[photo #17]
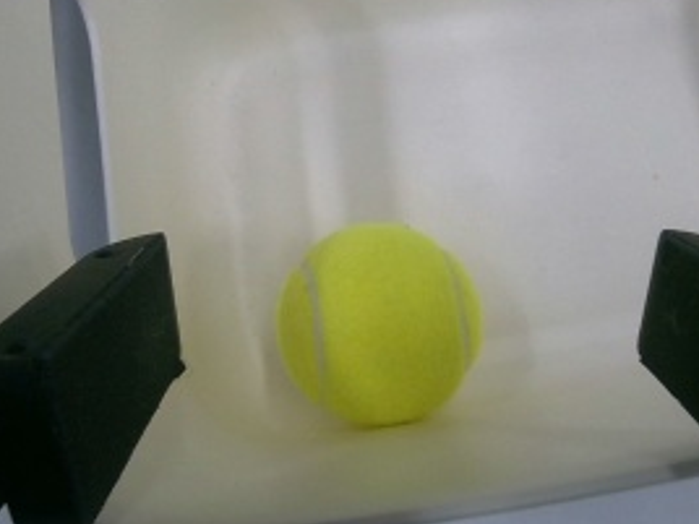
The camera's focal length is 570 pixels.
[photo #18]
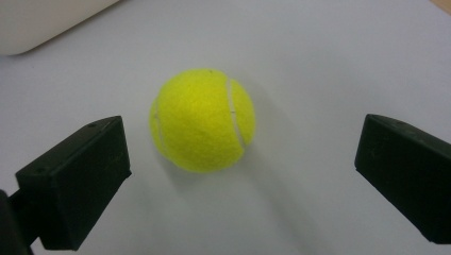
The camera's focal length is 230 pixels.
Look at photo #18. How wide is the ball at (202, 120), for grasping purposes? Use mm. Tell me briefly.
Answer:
roughly 65 mm
